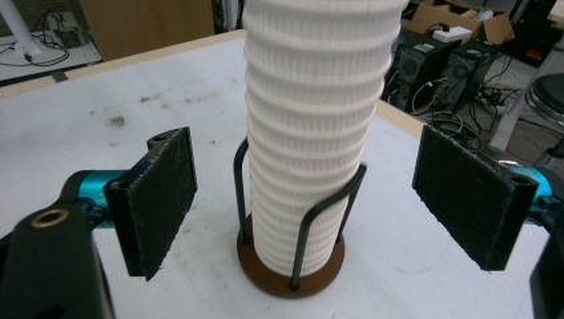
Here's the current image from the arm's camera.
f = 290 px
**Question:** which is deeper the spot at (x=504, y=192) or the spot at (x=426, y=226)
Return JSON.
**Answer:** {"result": "spot at (x=426, y=226)"}

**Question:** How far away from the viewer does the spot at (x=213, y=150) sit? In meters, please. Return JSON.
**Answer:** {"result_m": 0.395}

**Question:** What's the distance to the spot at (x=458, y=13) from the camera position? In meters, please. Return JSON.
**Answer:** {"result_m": 2.277}

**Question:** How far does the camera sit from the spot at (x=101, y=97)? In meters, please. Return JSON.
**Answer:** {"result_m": 0.479}

